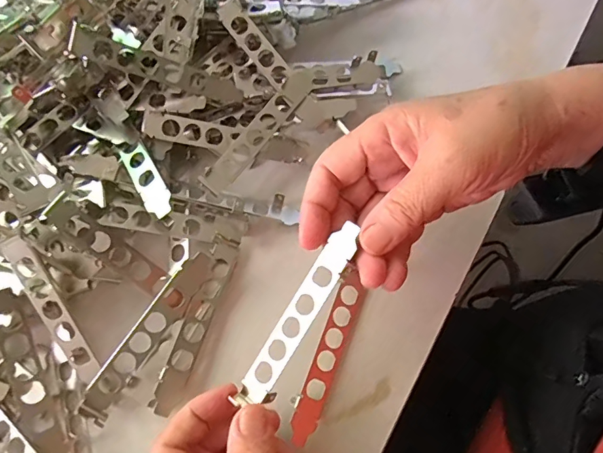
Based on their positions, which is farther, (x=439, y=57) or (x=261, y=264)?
(x=439, y=57)

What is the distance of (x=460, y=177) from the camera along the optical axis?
0.228 metres

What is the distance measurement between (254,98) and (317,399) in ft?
0.731

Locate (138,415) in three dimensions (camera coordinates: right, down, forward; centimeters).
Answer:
(-10.7, 12.4, 29.4)

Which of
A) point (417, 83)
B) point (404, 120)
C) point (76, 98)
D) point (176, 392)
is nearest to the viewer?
point (404, 120)

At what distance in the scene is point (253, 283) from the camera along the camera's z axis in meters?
0.321

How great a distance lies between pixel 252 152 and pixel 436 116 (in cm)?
14.2

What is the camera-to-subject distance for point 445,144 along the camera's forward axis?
23.2 cm

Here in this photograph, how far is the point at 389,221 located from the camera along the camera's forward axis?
0.245 meters

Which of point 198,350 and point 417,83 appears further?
point 417,83

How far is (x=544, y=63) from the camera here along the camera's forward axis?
0.363 meters

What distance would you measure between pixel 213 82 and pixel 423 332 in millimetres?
239

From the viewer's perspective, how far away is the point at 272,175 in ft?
1.140

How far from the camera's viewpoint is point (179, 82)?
325mm

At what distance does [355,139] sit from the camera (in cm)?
25.9

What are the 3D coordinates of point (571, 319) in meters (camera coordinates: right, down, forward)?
(0.204, 0.070, 0.339)

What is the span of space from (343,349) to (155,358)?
12.5cm

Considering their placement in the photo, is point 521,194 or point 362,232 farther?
point 521,194

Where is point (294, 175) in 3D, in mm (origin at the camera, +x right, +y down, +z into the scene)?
(-5, -39, 343)

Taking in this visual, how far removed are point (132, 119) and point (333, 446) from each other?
0.867 ft

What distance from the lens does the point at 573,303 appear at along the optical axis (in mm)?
347

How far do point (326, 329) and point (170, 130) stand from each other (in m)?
0.179

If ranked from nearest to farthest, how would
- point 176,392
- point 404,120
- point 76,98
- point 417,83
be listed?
point 404,120
point 176,392
point 76,98
point 417,83
